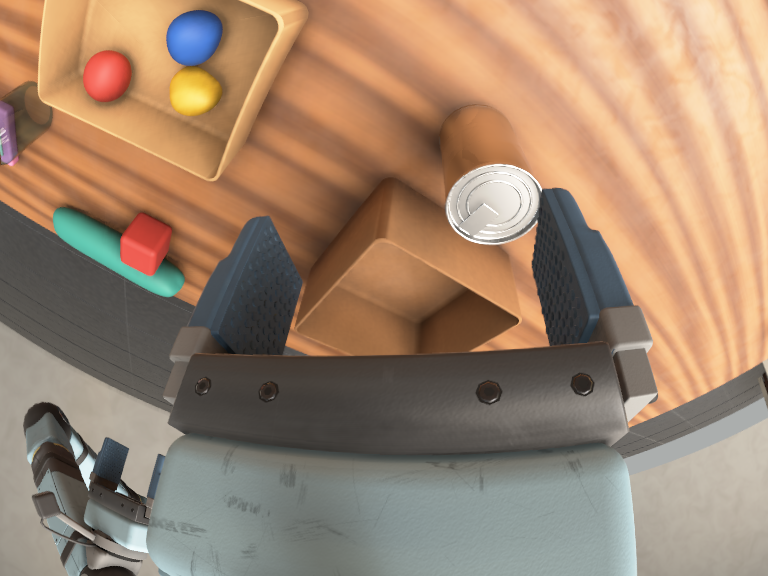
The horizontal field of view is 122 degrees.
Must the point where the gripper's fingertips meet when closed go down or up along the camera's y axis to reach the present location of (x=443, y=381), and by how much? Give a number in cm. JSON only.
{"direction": "down", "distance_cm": 3.5}

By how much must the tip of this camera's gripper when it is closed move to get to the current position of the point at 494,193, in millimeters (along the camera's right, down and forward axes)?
(58, -39, 72)

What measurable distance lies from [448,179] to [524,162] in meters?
0.048

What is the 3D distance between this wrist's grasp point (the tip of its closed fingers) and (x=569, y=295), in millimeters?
63

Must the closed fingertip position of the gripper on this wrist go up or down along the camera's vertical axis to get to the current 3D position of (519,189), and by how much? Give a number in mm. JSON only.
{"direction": "up", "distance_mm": 41}

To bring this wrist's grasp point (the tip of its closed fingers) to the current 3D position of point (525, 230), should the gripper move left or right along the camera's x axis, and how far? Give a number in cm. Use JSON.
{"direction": "right", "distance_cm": 8.3}

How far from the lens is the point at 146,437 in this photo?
3401 mm

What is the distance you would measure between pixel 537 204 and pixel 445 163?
0.067 metres

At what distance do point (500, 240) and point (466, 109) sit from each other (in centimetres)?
10.5

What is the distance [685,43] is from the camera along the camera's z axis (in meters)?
0.162

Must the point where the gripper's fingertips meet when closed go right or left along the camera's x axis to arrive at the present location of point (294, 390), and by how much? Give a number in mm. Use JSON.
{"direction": "left", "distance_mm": 26}

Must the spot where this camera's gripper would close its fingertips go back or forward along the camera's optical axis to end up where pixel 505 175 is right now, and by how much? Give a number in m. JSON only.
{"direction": "forward", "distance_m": 0.062}

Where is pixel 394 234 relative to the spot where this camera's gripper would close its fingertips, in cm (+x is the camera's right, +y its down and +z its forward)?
(-0.1, -2.0, 12.4)

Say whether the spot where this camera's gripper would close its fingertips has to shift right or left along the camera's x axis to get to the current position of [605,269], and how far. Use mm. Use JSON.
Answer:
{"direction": "right", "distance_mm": 48}

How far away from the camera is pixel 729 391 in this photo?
242.2 centimetres

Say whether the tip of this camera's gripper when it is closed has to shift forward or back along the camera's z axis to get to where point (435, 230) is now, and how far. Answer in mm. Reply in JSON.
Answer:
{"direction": "forward", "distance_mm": 161}

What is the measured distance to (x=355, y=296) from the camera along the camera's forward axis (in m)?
0.421

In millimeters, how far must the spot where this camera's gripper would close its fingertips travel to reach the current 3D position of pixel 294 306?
53

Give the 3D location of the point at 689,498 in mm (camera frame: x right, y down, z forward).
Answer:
(5905, 4069, 4280)

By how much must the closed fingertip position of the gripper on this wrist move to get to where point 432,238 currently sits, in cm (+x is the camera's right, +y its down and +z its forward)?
(3.0, -2.2, 15.1)
